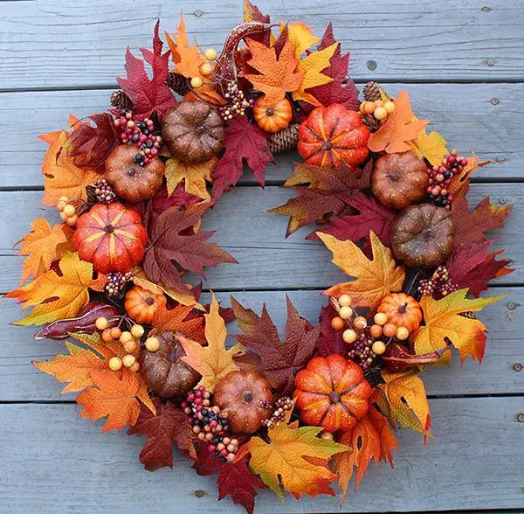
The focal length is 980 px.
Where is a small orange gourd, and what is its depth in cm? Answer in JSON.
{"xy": [402, 310], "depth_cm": 125.3}
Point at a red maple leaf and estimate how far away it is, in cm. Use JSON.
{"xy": [147, 86], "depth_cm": 130.8}
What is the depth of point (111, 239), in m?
1.261
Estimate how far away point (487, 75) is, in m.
1.444
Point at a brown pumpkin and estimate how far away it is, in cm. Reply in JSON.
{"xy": [168, 368], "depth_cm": 125.4}
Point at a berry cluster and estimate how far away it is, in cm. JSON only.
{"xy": [210, 424], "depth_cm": 122.6}
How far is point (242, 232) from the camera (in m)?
1.388
